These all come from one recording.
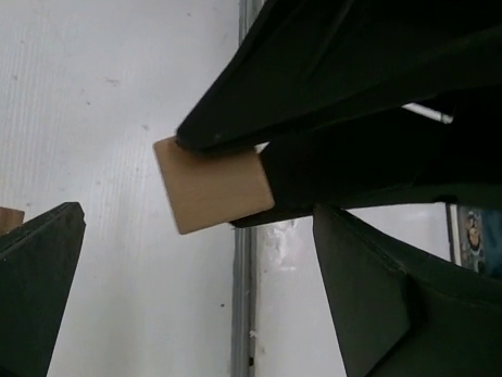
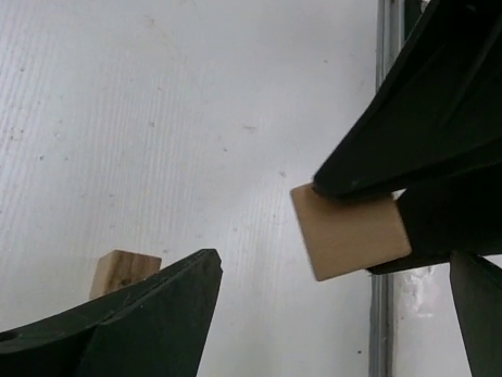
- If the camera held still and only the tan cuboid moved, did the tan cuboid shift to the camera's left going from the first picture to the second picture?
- No
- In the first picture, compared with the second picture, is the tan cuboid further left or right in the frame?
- Left
